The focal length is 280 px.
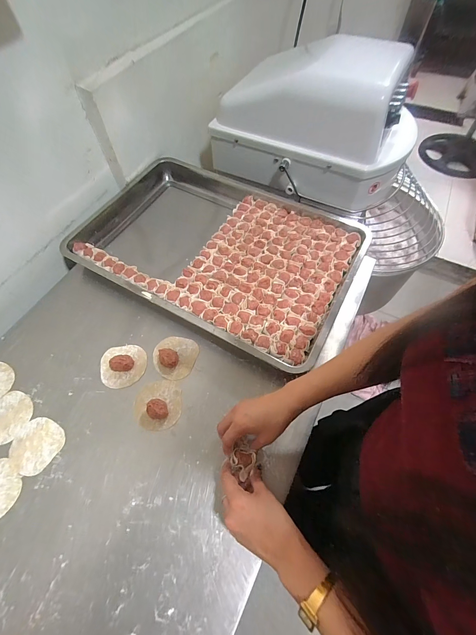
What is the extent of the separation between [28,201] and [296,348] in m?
0.608

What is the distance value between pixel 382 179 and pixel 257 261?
0.430 m

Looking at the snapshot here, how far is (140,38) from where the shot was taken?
878 millimetres

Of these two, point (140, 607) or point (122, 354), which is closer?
point (140, 607)

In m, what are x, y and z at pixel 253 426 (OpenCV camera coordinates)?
(0.021, 0.151, 0.391)

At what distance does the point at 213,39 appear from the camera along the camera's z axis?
71.3cm

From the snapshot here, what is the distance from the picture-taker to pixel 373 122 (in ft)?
2.494

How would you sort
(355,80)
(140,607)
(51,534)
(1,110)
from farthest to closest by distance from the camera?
(355,80) → (1,110) → (51,534) → (140,607)

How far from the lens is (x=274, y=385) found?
50.4 cm

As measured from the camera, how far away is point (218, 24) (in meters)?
0.683

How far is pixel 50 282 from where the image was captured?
631 millimetres

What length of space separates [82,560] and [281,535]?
0.929 feet

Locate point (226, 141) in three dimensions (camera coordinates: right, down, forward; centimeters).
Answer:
(-3.4, -49.7, 79.8)

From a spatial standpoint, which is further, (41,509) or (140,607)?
(41,509)

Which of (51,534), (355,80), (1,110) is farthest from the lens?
(355,80)

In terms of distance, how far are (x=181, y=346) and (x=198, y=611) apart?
374 millimetres

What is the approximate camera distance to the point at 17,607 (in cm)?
36.7

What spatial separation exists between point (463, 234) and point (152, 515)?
1942 mm

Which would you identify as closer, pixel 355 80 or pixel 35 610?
pixel 35 610

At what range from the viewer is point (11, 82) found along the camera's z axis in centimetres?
48.1

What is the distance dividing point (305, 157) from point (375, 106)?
8.35 inches

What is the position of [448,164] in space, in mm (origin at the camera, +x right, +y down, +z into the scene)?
(1377, -1001, 1844)

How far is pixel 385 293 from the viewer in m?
0.966
